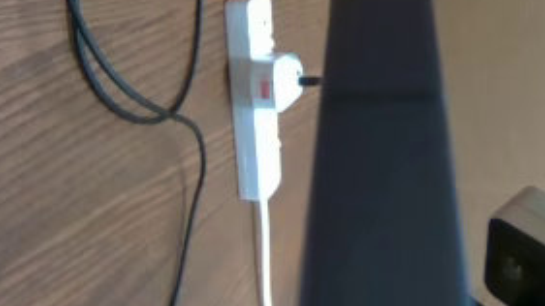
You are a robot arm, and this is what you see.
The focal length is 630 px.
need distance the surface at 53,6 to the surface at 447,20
about 26.0 inches
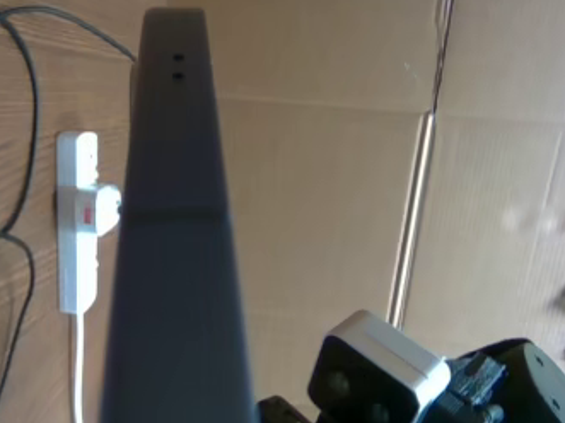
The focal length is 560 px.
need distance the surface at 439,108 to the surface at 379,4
about 7.4 inches
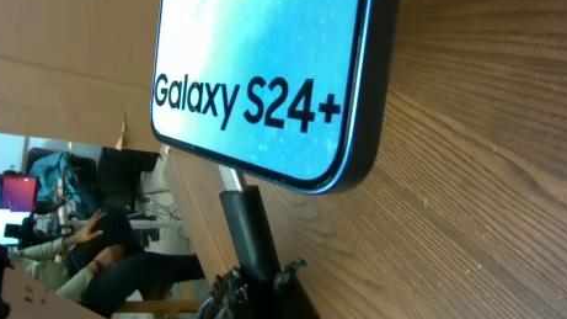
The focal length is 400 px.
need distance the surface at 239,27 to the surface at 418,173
about 12.0 inches
